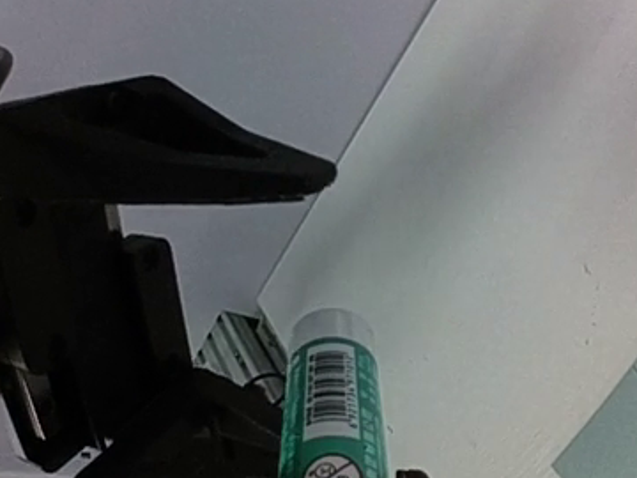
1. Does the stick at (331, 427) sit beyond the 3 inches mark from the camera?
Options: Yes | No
Yes
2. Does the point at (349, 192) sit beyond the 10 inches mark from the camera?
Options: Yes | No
Yes
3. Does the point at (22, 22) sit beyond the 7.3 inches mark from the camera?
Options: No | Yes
Yes
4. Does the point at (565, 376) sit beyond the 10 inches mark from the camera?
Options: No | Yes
Yes
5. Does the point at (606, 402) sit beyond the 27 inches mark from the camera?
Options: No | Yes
No
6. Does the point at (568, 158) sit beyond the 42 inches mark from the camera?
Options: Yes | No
No
